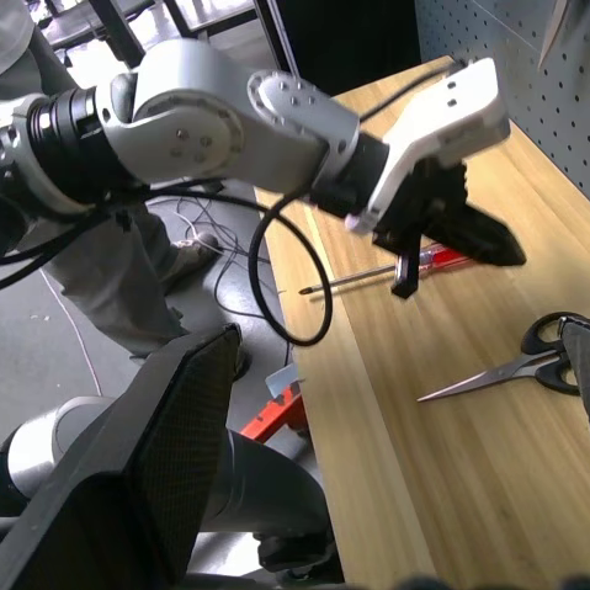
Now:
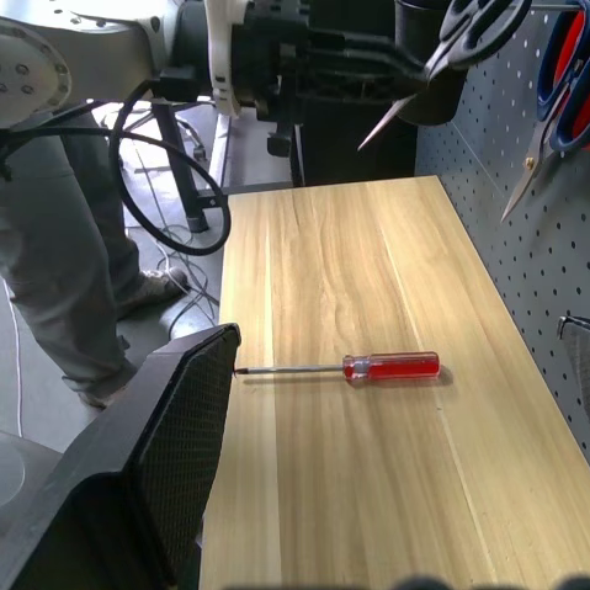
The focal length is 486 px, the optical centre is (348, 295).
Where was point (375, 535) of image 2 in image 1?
[479, 409]
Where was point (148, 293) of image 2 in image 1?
[184, 263]
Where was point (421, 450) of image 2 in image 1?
[505, 322]
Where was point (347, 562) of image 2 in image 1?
[459, 438]
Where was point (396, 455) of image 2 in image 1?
[480, 332]
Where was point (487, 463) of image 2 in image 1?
hidden
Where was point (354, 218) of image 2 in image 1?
[374, 120]
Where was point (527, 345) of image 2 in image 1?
[589, 197]
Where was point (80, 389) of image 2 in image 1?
hidden
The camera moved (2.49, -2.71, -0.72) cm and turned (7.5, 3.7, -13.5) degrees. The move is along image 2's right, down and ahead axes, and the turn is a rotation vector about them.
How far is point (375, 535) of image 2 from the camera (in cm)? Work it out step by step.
Same point in image 1: (479, 409)
Lens distortion: small
Without the rotation = (479, 409) rotated by (-7.5, -3.7, 13.5) degrees = (413, 501)
Disparity in x = 413 - 375 = 38 px
Pixels from centre = 413 - 348 = 65 px
Depth = (focal length * move right - pixels from centre * move ahead) / disparity = (486 * 2.49 - 65 * (-0.72)) / 38 = (1210.14 - (-46.8)) / 38 = 1256.94 / 38 = 33.1 cm
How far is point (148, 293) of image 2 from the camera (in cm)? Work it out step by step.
Same point in image 1: (184, 263)
Lens distortion: small
Without the rotation = (184, 263) rotated by (-7.5, -3.7, 13.5) degrees = (154, 284)
Disparity in y = 284 - 293 = -9 px, too small to triangulate
Depth ≈ 135.3 cm
